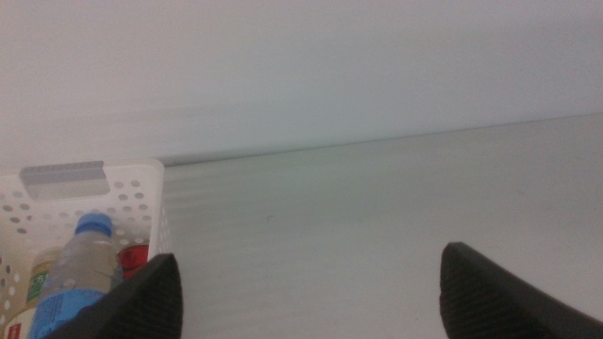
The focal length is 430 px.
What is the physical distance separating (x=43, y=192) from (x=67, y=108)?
167 mm

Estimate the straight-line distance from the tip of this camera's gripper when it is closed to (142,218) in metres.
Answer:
0.37

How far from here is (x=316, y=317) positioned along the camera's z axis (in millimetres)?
450

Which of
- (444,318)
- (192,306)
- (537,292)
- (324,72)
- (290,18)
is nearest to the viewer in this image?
(537,292)

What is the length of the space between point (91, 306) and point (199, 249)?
1.444 ft

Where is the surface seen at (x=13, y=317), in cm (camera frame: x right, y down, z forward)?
(-26.8, 13.9, 39.7)

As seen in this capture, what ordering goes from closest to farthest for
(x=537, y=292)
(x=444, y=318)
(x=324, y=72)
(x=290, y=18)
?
(x=537, y=292) < (x=444, y=318) < (x=290, y=18) < (x=324, y=72)

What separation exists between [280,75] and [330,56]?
6.9cm

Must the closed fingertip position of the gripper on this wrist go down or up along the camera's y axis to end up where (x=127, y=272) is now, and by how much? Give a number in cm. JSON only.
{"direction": "down", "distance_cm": 7.3}

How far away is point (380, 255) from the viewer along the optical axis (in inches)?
19.99

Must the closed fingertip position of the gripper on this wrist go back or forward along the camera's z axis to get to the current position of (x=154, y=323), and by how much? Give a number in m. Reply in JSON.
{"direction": "back", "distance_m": 0.021}

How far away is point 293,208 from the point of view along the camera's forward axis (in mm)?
564

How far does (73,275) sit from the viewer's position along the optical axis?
0.35 m

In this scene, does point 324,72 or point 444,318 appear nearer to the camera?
point 444,318

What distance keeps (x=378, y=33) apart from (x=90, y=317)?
20.60 inches

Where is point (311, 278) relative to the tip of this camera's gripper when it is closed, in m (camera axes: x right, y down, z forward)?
(0.007, 0.094, 0.366)

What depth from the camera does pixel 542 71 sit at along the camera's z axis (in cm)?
63.6

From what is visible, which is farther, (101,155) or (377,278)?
(101,155)

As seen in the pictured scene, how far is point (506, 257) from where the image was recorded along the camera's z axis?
505 millimetres

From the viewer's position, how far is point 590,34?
0.61 meters

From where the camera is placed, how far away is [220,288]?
476 mm

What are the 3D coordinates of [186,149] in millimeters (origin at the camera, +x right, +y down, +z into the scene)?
(-167, -28, 615)

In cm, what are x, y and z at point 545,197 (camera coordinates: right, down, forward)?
(32.7, 3.9, 57.6)

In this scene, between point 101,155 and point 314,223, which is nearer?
point 314,223

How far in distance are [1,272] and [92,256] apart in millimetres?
137

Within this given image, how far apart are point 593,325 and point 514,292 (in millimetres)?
15

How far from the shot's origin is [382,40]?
0.56 metres
